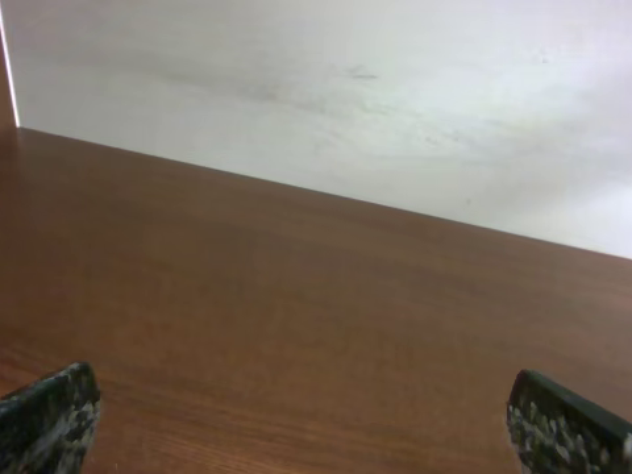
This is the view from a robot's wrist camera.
<question>Depth of point (261, 103) from the viewer?
A. 23.5 inches
B. 16.5 inches
C. 33.3 inches
D. 11.6 inches</question>
<answer>A</answer>
<question>Going by depth from the camera, is point (533, 320) the nearer one relative to point (221, 42)?
A. Yes
B. No</question>
<answer>A</answer>
<question>Which lies at a shorter distance from the camera: point (232, 146) or point (233, 324)?
A. point (232, 146)
B. point (233, 324)</question>
<answer>B</answer>
<question>checking depth order, point (175, 341) or point (628, 366) nearer the camera?
A. point (628, 366)
B. point (175, 341)</question>
<answer>B</answer>
